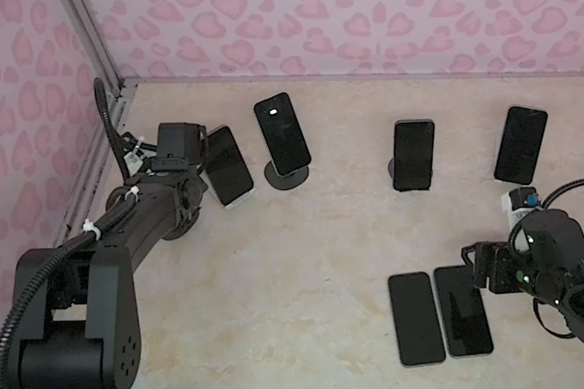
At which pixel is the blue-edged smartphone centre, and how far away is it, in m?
(414, 139), 0.976 m
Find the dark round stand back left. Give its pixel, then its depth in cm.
(289, 182), 104.4 cm
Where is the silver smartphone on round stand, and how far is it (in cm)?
(276, 117), 97.4 cm
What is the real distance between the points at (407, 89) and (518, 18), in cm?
27.3
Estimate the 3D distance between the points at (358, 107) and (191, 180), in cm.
53.0
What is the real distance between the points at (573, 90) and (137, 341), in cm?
102.2
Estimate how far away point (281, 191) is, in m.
1.041
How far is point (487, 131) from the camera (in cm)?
114.6
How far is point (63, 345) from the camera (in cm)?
46.6
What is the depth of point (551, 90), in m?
1.219
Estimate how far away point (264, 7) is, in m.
1.119
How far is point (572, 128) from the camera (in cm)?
116.0
